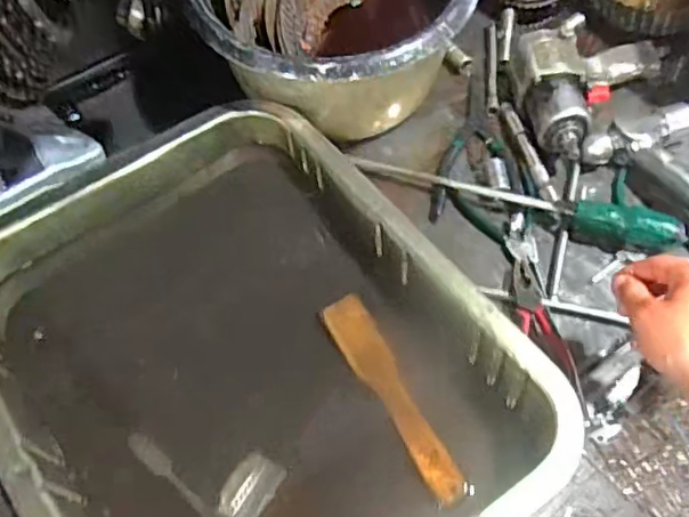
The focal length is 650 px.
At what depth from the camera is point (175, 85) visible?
896mm

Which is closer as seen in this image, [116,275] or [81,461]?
[81,461]

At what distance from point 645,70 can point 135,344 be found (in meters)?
0.671

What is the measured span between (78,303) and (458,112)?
478 mm

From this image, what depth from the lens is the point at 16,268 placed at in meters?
0.641

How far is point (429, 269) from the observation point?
0.565 m

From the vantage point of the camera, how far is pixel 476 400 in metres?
0.553

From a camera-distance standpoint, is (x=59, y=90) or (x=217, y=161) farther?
(x=59, y=90)

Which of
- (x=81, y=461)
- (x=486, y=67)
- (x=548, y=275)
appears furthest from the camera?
(x=486, y=67)

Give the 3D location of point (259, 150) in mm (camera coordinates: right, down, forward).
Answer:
(-85, -109, 710)

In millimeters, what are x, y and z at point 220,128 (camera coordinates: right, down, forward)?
(-123, -129, 704)

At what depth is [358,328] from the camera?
0.591 meters

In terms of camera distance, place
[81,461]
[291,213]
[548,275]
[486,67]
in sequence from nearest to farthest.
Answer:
[81,461] → [548,275] → [291,213] → [486,67]

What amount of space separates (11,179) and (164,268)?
6.70 inches

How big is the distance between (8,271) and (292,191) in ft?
0.932

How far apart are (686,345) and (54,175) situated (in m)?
0.618

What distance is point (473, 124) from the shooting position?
77.1 centimetres

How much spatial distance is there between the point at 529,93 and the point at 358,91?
0.654 ft

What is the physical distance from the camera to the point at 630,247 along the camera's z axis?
2.181ft

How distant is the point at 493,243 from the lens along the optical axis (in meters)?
0.683

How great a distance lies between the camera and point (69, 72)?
80.8cm

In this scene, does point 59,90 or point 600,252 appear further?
point 59,90

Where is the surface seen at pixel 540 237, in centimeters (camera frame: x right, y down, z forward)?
(21.3, -2.0, 68.9)
